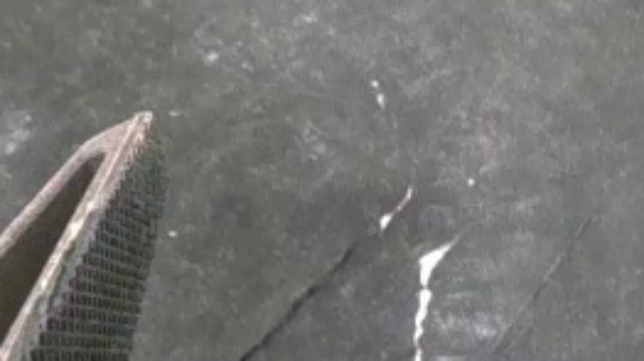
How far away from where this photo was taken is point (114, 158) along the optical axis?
10.1 cm

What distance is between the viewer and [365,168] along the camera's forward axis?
0.841 feet

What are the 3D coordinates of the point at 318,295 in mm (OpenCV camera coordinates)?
(0, 34, 238)

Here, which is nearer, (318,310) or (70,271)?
(70,271)

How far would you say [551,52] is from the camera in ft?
0.93

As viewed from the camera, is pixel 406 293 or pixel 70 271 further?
pixel 406 293

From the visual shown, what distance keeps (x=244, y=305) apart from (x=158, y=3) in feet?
0.35

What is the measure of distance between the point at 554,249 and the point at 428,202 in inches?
1.73

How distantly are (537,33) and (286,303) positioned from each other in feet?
0.45

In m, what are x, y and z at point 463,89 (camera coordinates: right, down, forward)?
(0.050, -0.032, 0.273)

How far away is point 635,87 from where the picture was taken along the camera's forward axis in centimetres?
28.4

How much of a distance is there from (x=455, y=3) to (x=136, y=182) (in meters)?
0.21

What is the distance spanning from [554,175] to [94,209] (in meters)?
0.20

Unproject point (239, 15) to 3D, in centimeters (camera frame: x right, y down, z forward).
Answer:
(-2.7, -5.6, 27.1)

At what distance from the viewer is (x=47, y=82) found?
0.25 meters

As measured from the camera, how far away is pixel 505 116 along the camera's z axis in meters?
0.27

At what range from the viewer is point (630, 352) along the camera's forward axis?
9.63 inches

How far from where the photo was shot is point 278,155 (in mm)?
254

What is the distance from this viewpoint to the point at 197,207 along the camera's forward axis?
24.4 centimetres

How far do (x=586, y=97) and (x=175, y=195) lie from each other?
0.15 metres
